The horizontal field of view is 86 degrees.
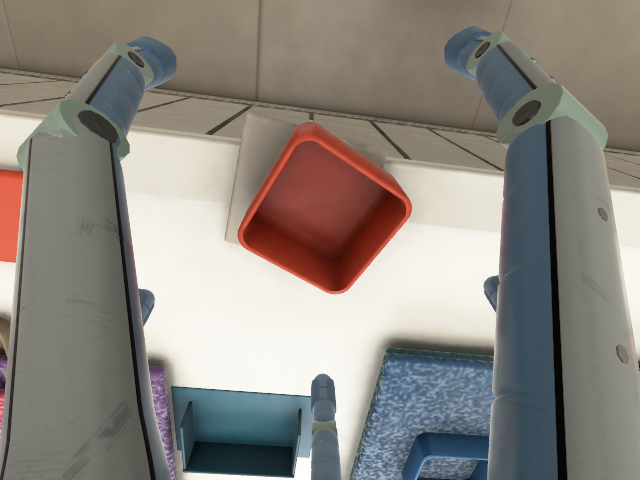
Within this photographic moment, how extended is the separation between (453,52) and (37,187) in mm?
129

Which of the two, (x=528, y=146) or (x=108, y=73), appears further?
(x=108, y=73)

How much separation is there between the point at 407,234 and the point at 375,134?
50.4 centimetres

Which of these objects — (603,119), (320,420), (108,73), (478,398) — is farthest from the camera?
(603,119)

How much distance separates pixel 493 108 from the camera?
84 millimetres

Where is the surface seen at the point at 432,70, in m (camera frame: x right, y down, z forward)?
(0.292, -0.440, 0.891)

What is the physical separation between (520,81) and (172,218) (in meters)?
0.206

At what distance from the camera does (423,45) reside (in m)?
0.865

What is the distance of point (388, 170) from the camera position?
0.211 m

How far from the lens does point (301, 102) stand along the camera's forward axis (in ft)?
3.022

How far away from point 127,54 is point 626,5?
3.946 feet

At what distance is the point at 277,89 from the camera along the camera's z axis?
2.971ft

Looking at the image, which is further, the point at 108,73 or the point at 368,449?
the point at 368,449

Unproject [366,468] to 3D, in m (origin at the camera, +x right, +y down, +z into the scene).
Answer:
(0.043, 0.212, 0.319)

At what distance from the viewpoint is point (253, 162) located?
20.2cm

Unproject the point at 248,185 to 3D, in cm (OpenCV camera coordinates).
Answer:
(-4.3, -3.3, 20.9)

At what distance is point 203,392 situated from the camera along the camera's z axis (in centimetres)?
29.9

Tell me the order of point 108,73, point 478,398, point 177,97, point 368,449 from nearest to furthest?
point 108,73, point 478,398, point 368,449, point 177,97

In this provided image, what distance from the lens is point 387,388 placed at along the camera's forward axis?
0.887 ft

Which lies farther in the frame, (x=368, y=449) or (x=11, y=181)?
(x=368, y=449)

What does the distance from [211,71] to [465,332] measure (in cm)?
88.6

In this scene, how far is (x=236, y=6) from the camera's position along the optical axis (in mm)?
821

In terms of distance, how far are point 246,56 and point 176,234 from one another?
2.601 feet
